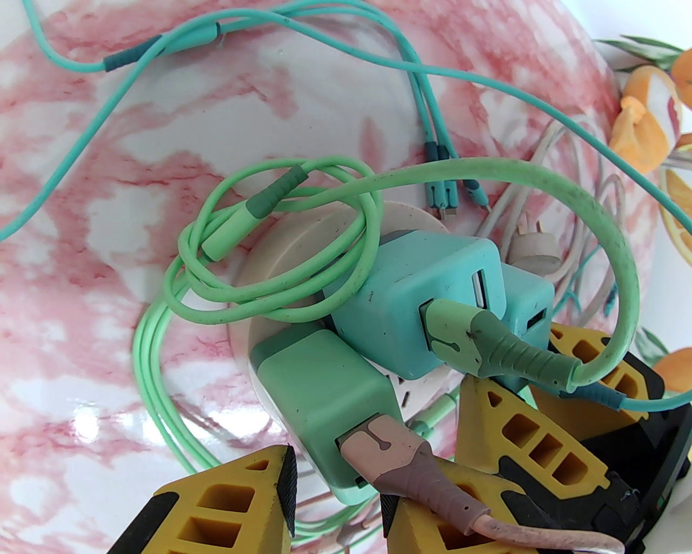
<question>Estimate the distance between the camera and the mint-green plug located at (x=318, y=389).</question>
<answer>84 mm</answer>
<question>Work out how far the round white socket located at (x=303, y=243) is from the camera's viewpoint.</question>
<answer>110 mm</answer>
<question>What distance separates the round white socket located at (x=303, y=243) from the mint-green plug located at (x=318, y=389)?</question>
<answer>46 mm</answer>
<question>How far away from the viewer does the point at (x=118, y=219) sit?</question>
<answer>108 mm</answer>
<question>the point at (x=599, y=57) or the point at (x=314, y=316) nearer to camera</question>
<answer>the point at (x=314, y=316)</answer>
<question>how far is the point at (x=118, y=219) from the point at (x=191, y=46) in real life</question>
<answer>65 mm</answer>
